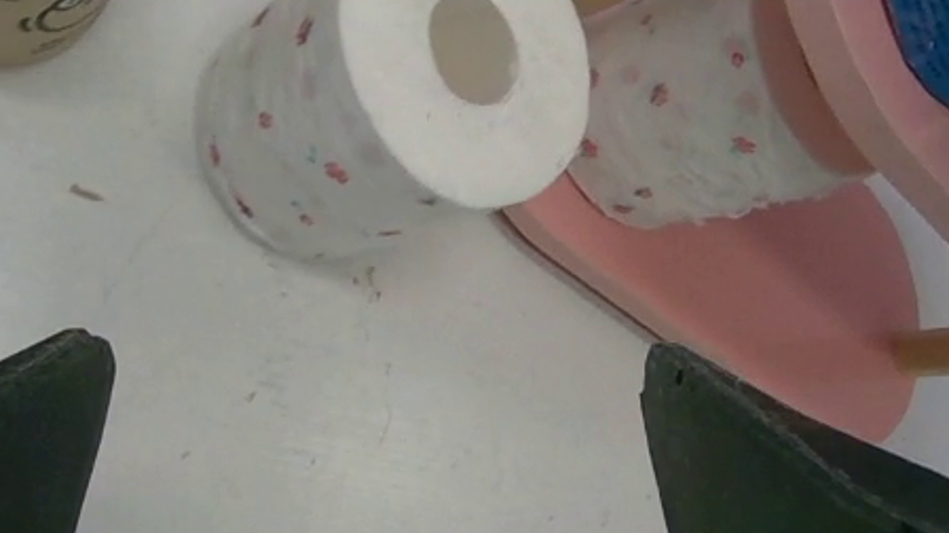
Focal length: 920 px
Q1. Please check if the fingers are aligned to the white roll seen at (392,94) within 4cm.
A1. No.

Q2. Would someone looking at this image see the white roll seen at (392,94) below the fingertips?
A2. No.

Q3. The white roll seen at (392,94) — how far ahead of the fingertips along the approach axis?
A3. Looks like 14cm.

